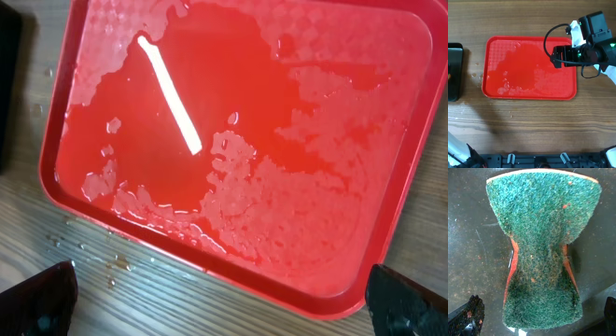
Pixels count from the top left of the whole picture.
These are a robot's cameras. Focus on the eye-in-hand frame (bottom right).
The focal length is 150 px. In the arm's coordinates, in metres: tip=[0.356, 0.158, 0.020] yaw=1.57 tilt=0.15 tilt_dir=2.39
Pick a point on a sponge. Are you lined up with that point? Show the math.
Sponge: pixel (541, 238)
Where the gripper would land: (543, 305)
Offset right in the picture: about -0.001 m
Offset up in the picture: about 0.045 m
Picture right, in the arm's axes = (cos(yaw), sin(yaw)) = (cos(1.57), sin(1.57)) = (0.001, 1.000)
Picture up, in the arm's axes = (-sin(yaw), cos(yaw)) = (-1.000, 0.001)
Move = offset right * picture right + offset up * picture up = -0.001 * (0.001, 1.000) + 0.045 * (-1.000, 0.001) = (-0.045, -0.001) m
New position = tip + move = (0.356, 0.158) + (-0.045, -0.001) = (0.311, 0.157) m
Distance to move = sqrt((-0.045)^2 + (-0.001)^2) = 0.045 m
Lined up (within 0.02 m)? 0.045 >= 0.02, so no
